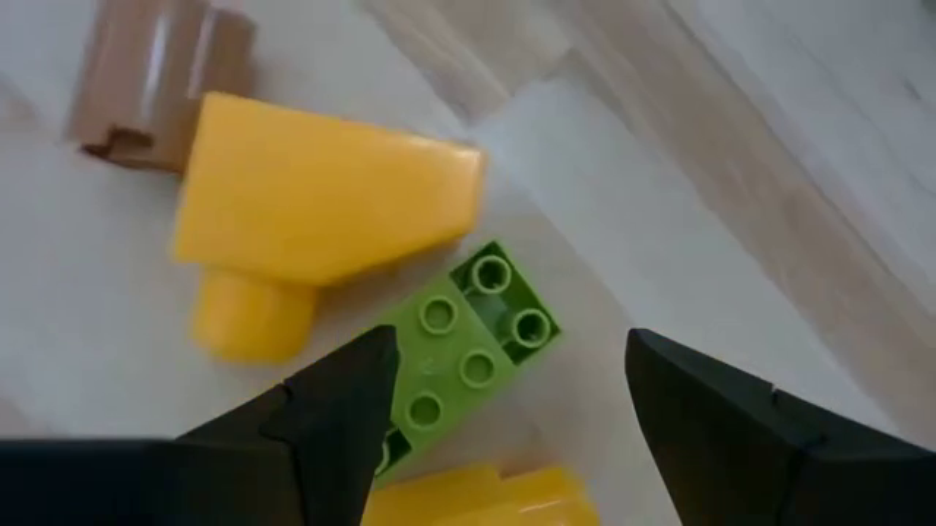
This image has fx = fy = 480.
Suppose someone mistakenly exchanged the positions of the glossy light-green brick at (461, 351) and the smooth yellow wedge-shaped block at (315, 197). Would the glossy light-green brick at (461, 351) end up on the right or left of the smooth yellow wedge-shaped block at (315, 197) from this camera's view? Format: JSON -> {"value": "left"}
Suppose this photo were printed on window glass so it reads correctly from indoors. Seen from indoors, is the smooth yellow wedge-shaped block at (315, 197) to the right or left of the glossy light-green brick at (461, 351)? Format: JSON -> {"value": "left"}
